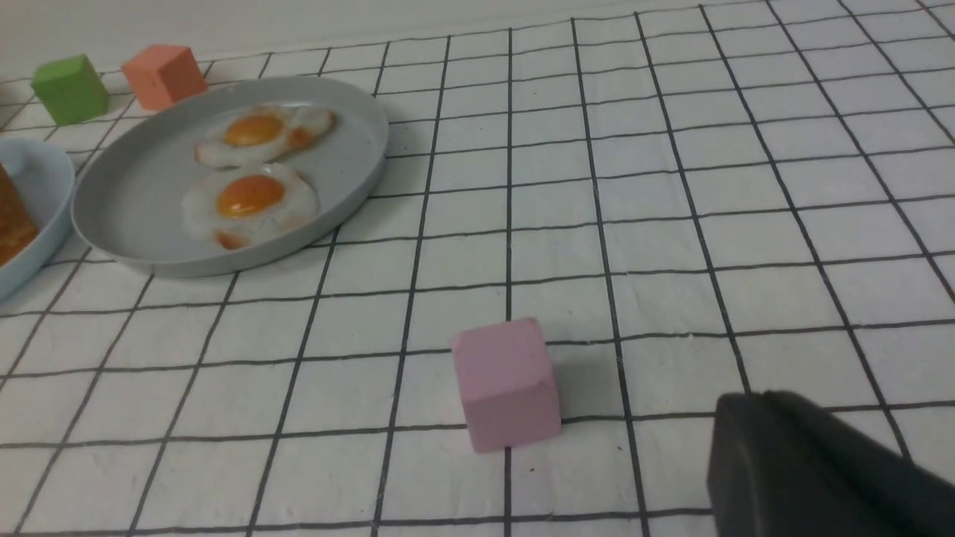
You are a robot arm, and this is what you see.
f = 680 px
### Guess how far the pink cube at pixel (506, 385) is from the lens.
It's 24.1 centimetres away.

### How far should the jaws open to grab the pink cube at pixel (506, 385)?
About 3.4 centimetres, judging by the image.

